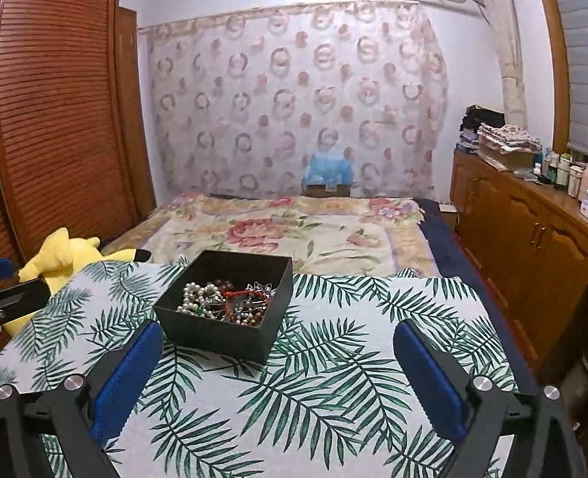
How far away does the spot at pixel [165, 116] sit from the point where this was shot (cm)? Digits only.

204.9

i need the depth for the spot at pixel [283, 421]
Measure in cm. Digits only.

22.0

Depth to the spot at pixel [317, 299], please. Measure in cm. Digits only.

37.3

